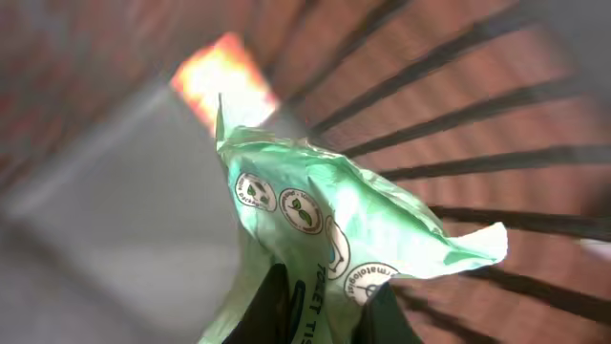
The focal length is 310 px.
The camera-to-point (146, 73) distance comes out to 24.9 centimeters.
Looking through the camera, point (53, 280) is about 24.3 centimeters away.
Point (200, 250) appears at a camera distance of 27.3 centimeters.
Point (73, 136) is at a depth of 24.2 centimeters.
